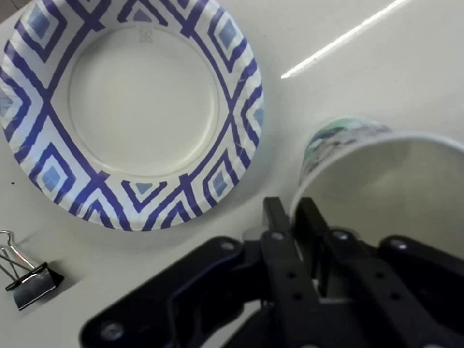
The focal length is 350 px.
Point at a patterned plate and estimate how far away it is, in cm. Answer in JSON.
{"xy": [130, 92], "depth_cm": 23.3}
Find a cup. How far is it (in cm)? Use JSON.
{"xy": [392, 181], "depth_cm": 19.4}
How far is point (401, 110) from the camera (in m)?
0.249
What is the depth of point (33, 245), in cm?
25.6
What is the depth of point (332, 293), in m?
0.121
